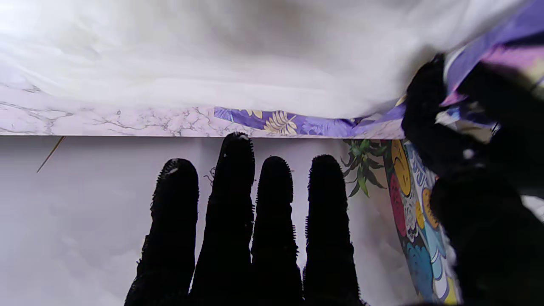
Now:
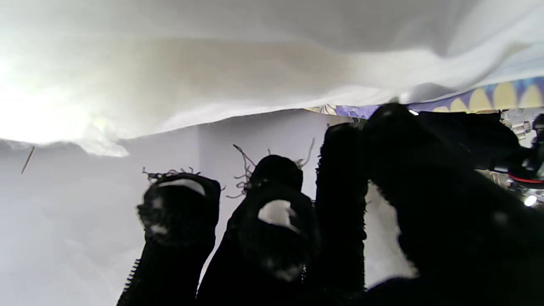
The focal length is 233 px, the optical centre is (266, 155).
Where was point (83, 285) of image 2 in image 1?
[70, 285]
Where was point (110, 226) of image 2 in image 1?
[107, 229]
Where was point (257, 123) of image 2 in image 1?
[256, 148]
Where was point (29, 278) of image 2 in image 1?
[21, 271]
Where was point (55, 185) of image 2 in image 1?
[64, 185]
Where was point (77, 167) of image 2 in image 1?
[87, 172]
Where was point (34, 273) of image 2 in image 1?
[27, 267]
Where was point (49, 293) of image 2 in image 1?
[37, 289]
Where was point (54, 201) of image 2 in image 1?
[60, 200]
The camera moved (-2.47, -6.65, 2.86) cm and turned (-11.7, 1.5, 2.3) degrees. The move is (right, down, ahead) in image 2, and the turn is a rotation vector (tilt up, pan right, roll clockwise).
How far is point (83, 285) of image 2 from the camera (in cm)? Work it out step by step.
Match in image 1: (70, 285)
Lens distortion: small
Corrected for the turn = (70, 285) rotated by (11.7, -1.5, -2.3) degrees = (82, 237)
Shift in y = 237 − 285 = -48 px
Pixels from centre = 237 − 155 = 82 px
Depth = (focal length × move down − pixels from centre × move ahead) / shift = (233 × (-6.65) − 82 × 2.86) / (-48) = (-1549.45 − 234.52) / (-48) = -1783.97 / (-48) = 37.2 cm
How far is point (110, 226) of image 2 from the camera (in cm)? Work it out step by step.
Match in image 1: (107, 229)
Lens distortion: small
Corrected for the turn = (107, 229) rotated by (11.7, -1.5, -2.3) degrees = (107, 186)
Shift in y = 186 − 226 = -40 px
Pixels from centre = 186 − 155 = 31 px
Depth = (focal length × move down − pixels from centre × move ahead) / shift = (233 × (-6.65) − 31 × 2.86) / (-40) = (-1549.45 − 88.66) / (-40) = -1638.11 / (-40) = 41.0 cm
